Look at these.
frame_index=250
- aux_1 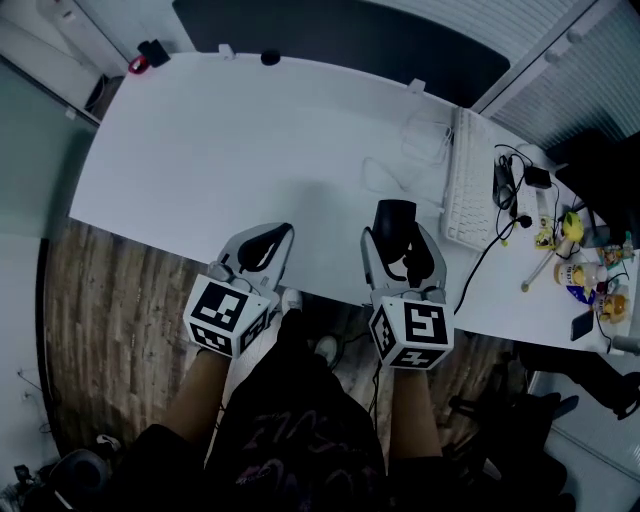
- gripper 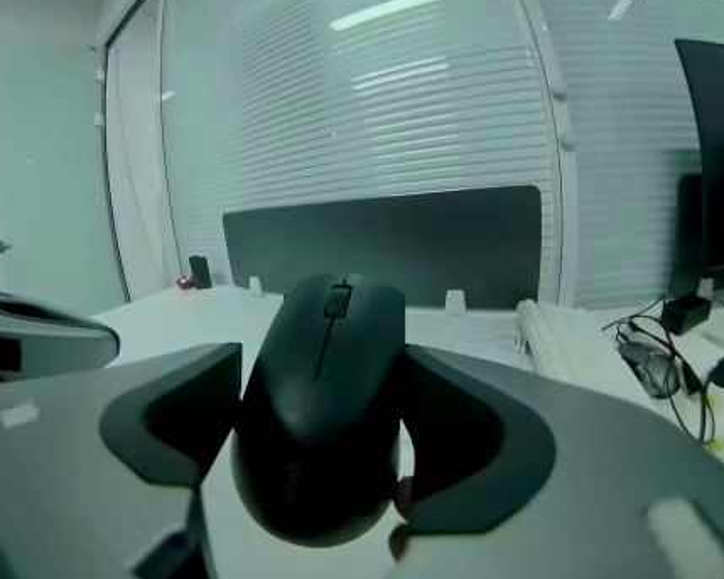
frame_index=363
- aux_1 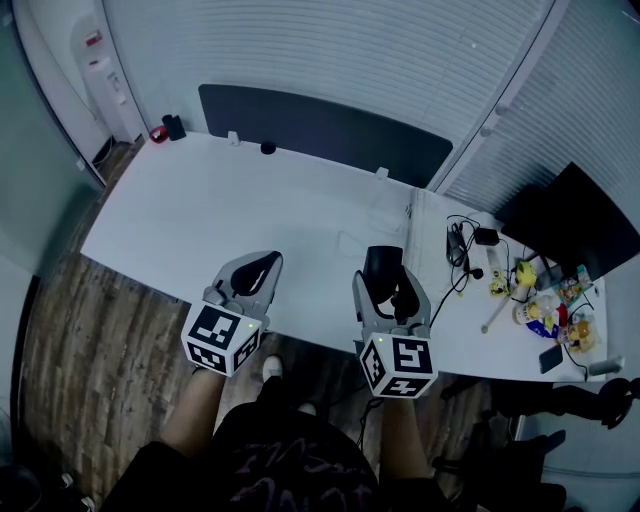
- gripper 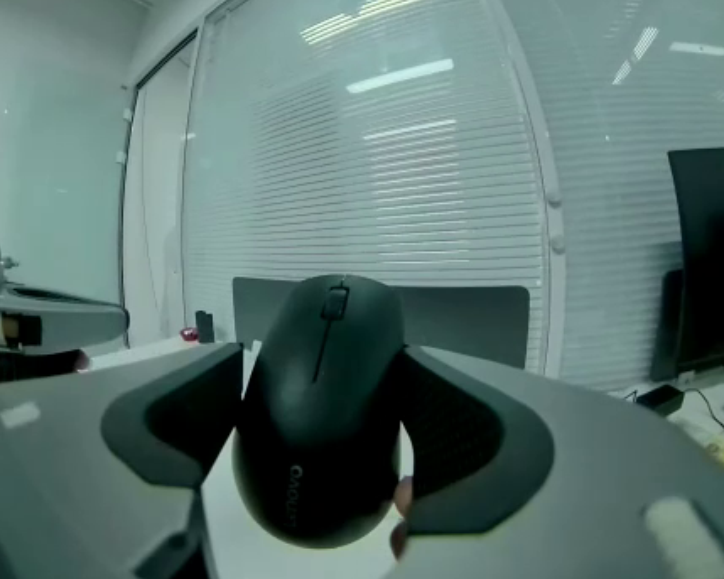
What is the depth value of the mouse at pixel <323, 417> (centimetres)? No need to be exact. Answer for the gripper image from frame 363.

~9 cm

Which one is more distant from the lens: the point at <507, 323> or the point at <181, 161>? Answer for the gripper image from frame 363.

the point at <181, 161>

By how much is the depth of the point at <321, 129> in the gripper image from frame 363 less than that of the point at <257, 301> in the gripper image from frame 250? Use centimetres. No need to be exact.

9 cm

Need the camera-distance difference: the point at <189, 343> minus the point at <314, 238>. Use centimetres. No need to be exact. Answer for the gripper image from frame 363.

~16 cm

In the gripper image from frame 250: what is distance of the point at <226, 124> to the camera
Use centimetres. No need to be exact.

~57 cm

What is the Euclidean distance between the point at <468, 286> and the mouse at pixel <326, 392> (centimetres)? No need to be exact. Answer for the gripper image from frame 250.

~46 cm

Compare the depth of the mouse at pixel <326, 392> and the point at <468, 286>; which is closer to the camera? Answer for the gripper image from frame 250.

the mouse at pixel <326, 392>

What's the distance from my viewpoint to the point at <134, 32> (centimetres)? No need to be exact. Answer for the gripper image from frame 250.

~71 cm

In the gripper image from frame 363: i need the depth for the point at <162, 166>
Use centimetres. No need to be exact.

~141 cm

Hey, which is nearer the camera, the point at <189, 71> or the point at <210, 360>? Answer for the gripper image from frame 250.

the point at <210, 360>

